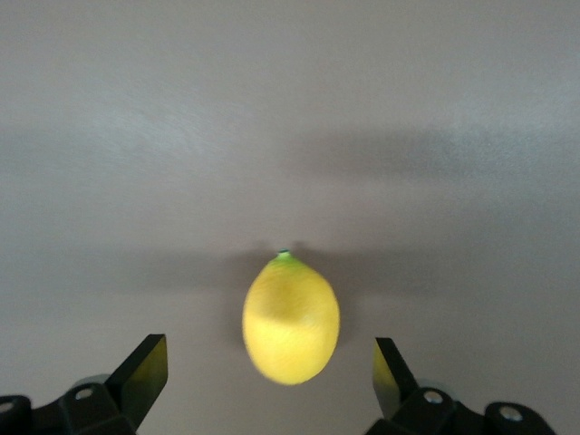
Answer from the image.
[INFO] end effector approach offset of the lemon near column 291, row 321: 5 cm
